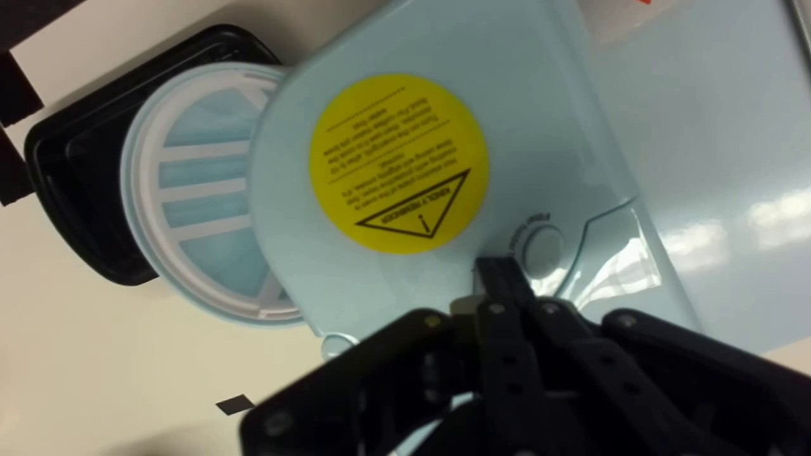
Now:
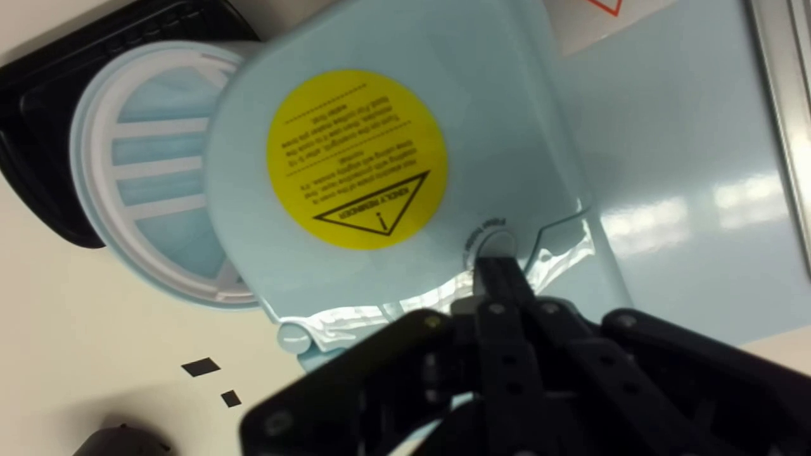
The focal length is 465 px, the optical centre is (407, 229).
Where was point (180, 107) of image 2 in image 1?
[222, 131]
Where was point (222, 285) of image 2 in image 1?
[264, 303]
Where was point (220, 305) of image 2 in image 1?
[263, 322]
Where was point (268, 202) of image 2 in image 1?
[311, 211]
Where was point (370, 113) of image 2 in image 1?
[410, 115]
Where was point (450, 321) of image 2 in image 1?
on the gripper
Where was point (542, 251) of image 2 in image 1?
[589, 247]
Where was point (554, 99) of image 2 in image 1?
[592, 90]
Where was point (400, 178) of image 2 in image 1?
[441, 179]
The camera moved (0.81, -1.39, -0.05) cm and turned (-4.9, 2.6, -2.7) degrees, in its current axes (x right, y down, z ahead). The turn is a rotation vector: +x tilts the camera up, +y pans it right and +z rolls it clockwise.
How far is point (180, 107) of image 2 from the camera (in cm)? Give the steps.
Match in image 1: (222, 131)
Lens distortion: small
Corrected for the turn = (222, 131) rotated by (4.9, -2.6, 2.7) degrees = (198, 77)
Disparity in y = 77 - 107 = -30 px
Pixels from centre = 77 - 229 = -152 px
Depth = (focal length · move down - pixels from centre · move ahead) / disparity = (465 · (-1.39) - (-152) · (-0.05)) / (-30) = (-646.35 - 7.6) / (-30) = -653.95 / (-30) = 21.8 cm
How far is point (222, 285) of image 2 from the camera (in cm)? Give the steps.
Match in image 1: (264, 303)
Lens distortion: small
Corrected for the turn = (264, 303) rotated by (4.9, -2.6, 2.7) degrees = (240, 256)
Disparity in y = 256 - 285 = -29 px
Pixels from centre = 256 - 229 = 27 px
Depth = (focal length · move down - pixels from centre · move ahead) / disparity = (465 · (-1.39) - 27 · (-0.05)) / (-29) = (-646.35 - (-1.35)) / (-29) = -645 / (-29) = 22.2 cm
